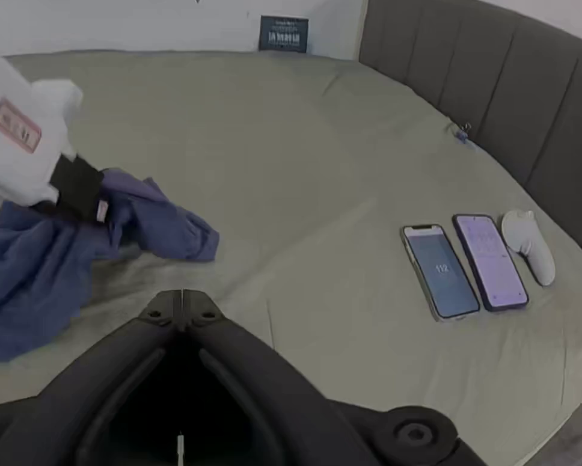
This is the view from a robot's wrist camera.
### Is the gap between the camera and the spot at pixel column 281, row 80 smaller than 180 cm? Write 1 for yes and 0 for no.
1

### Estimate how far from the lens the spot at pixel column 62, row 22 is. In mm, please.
770 mm.

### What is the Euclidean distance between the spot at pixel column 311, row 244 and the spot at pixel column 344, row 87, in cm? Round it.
55 cm.

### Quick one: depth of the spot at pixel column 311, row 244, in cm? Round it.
42 cm.

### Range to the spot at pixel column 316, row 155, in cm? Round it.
56 cm.

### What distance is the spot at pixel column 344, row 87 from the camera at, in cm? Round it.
81 cm.

